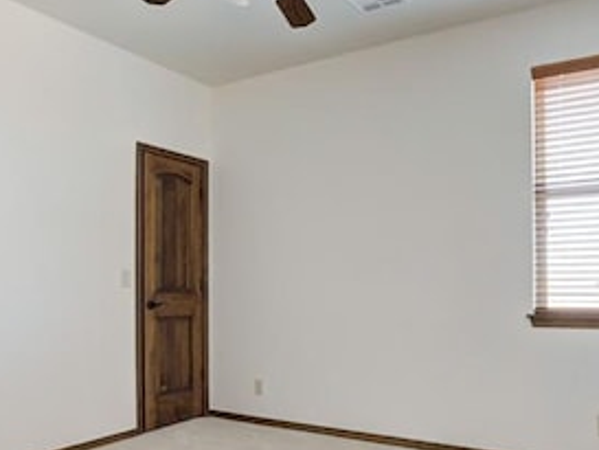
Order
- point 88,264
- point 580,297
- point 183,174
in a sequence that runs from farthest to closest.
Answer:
1. point 183,174
2. point 88,264
3. point 580,297

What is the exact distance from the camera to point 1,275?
351 centimetres

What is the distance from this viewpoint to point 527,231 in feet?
11.3

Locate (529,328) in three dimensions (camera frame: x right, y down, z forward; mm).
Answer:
(1352, 613, 3380)

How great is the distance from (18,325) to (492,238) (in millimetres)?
2873

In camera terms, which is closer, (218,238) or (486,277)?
(486,277)

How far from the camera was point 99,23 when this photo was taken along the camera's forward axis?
3.96 m

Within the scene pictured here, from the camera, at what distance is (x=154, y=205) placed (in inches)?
176

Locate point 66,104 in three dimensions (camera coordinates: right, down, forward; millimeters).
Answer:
(-1467, -739, 3973)

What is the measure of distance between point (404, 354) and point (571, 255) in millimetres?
1210

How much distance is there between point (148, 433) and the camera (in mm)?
4147

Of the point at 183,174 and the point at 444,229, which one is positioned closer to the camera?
the point at 444,229

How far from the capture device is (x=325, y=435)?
13.3ft

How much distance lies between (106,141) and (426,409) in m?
2.79

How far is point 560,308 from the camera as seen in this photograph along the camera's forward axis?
10.9ft

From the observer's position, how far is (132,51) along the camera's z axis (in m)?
4.40

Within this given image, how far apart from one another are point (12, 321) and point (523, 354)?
3009 millimetres

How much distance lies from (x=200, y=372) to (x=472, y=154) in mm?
2659

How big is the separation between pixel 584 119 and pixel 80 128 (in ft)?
10.1

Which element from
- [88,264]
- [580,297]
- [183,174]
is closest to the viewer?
[580,297]

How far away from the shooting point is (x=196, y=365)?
469cm

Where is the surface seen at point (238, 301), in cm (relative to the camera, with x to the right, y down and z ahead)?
(-48, 63, 472)

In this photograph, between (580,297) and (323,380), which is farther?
(323,380)
